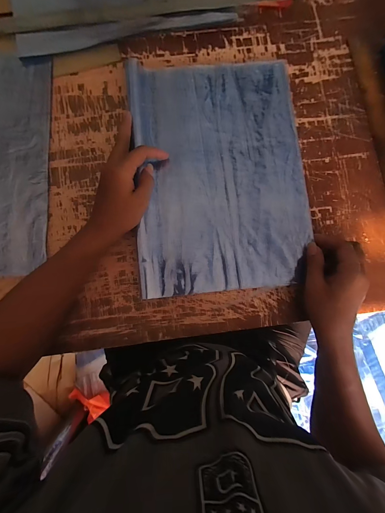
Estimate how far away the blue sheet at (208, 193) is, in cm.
37.1
